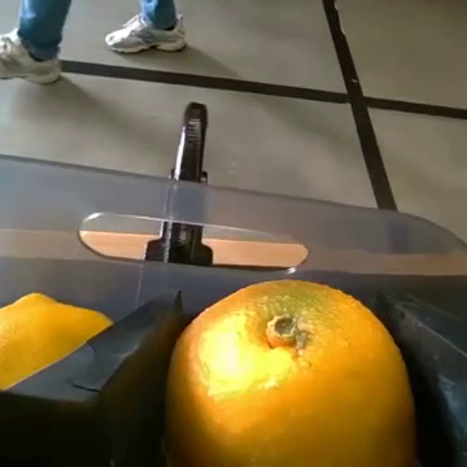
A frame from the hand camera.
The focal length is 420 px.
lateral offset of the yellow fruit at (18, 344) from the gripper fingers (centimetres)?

Left 6.4 centimetres

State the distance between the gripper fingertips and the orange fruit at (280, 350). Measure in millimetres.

Approximately 38 millimetres

